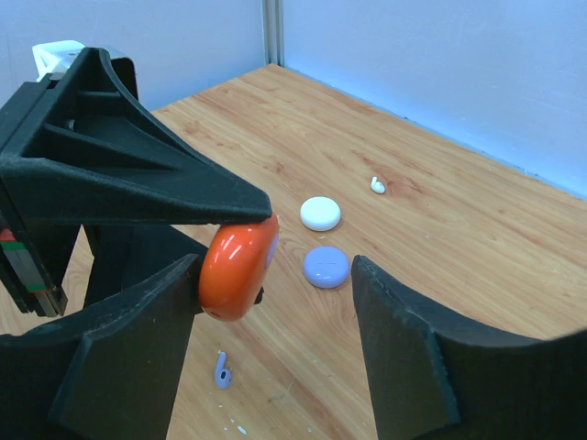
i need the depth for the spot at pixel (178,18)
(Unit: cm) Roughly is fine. 63 cm
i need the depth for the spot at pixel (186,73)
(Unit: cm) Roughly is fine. 69 cm
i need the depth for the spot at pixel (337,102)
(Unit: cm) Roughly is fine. 66 cm
